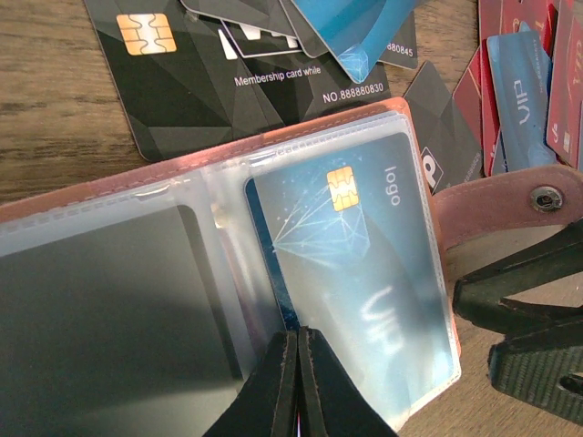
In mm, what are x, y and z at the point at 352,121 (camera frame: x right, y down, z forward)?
(16, -28, 100)

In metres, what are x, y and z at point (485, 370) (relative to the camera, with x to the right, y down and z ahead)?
(0.087, 0.069, 0.162)

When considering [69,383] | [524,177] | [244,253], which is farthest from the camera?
[524,177]

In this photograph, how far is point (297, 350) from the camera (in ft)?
0.262

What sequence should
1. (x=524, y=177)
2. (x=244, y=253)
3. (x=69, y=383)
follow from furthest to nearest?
(x=524, y=177)
(x=244, y=253)
(x=69, y=383)

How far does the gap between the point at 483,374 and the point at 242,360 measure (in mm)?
133

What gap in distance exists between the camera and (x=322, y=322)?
0.097 meters

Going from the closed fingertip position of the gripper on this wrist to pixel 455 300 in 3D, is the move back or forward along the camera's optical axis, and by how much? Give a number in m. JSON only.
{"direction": "forward", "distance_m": 0.028}

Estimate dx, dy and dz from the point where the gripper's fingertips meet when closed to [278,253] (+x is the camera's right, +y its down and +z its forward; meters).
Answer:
(-0.005, -0.027, -0.006)

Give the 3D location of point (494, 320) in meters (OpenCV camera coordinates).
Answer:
(0.070, 0.034, 0.124)

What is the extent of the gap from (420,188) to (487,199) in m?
0.029

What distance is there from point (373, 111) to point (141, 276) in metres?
0.079

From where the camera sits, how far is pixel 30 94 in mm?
68

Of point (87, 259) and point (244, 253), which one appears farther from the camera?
point (244, 253)

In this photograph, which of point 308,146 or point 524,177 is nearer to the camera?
point 308,146

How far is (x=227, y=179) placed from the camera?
8.1 centimetres

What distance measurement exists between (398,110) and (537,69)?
12.7 cm

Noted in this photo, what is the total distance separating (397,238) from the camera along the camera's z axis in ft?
0.354

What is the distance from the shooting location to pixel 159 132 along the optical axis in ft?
0.264

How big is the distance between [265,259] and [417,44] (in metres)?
0.103

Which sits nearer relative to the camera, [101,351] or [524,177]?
[101,351]

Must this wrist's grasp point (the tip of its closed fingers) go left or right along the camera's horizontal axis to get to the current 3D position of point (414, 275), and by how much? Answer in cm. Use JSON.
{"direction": "right", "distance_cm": 3.7}

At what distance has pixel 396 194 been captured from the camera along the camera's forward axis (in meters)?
0.106

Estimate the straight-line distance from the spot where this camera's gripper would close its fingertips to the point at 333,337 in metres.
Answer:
0.011

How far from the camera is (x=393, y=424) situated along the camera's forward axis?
11.2cm

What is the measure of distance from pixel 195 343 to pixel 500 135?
6.37 inches

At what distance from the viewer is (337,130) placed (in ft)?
0.316
